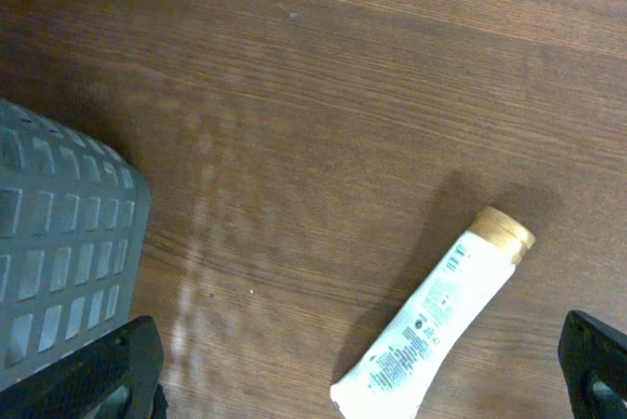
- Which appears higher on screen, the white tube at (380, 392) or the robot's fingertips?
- the robot's fingertips
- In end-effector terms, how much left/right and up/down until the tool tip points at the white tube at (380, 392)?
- right by 14 millimetres / down by 203 millimetres
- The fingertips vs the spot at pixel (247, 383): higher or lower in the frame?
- higher
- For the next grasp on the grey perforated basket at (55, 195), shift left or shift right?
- left
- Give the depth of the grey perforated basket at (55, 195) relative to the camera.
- about 235 millimetres
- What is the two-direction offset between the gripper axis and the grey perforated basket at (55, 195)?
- left by 179 millimetres / down by 32 millimetres
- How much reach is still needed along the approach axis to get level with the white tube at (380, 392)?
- about 144 millimetres
